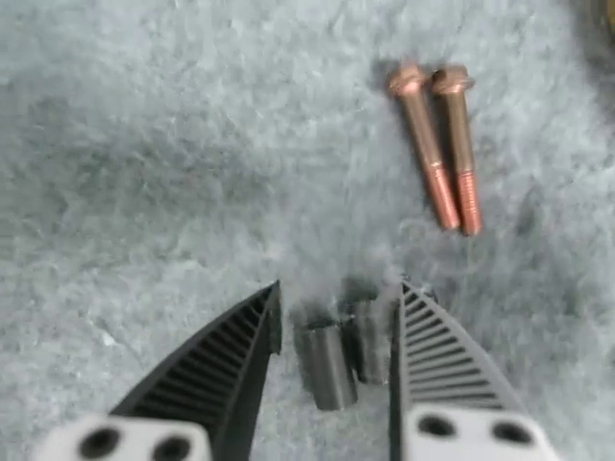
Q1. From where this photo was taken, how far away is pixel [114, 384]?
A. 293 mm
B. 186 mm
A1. B

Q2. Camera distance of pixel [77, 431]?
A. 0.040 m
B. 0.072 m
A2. B

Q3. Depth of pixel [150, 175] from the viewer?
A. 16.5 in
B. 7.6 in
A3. B

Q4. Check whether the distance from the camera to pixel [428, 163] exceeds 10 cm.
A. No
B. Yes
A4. B

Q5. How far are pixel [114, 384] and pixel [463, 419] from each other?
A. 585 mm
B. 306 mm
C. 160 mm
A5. C

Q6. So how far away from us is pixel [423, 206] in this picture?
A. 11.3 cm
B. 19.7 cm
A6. B

